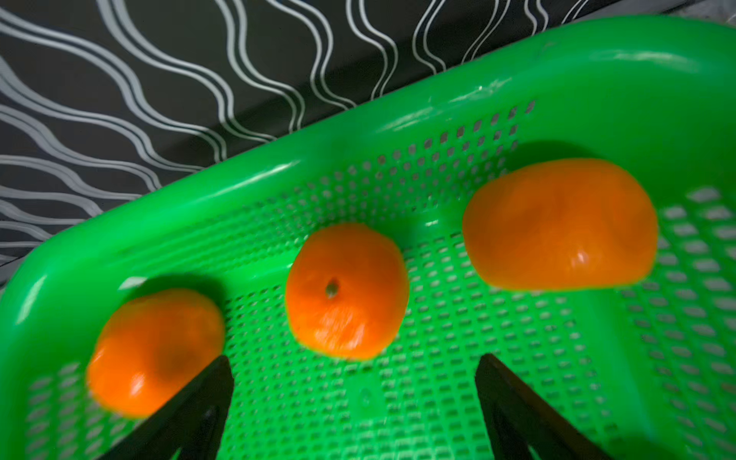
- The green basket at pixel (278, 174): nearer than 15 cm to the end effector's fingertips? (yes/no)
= Yes.
